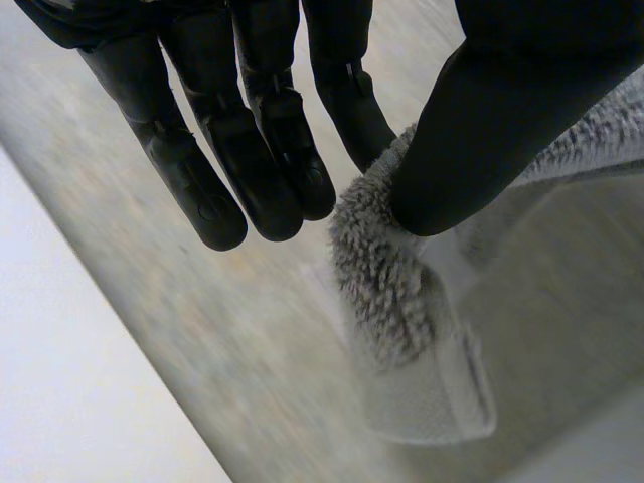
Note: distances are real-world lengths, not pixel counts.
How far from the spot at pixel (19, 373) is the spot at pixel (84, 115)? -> 36.1 cm
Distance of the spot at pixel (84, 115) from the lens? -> 55.0 cm
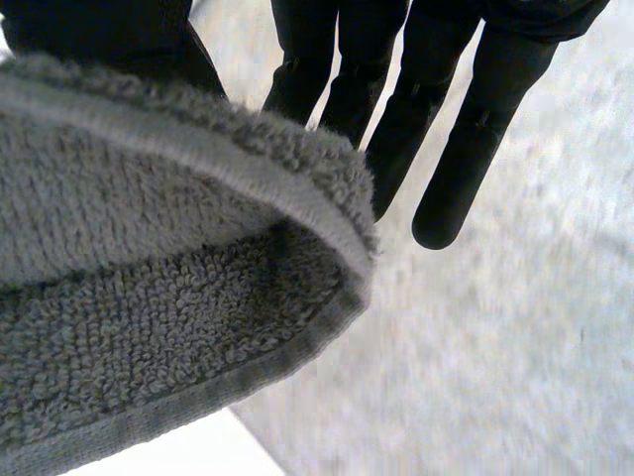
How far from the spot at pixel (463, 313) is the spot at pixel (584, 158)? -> 27.8 cm
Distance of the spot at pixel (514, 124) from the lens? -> 58.4 cm
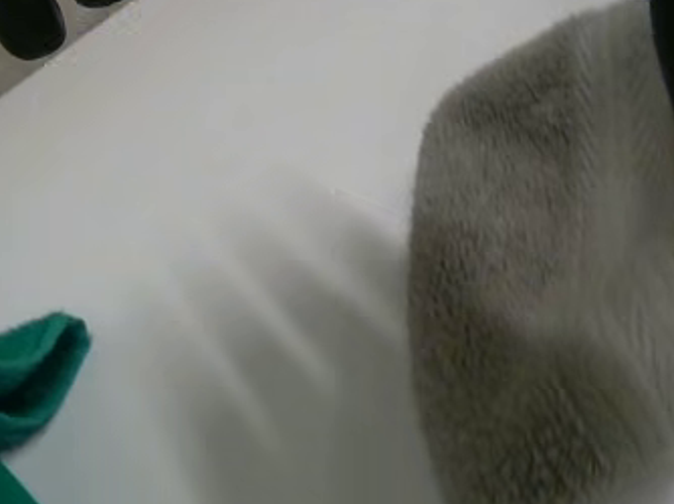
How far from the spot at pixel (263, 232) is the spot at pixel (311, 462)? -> 11.2 cm
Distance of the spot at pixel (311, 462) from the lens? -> 22.4 cm
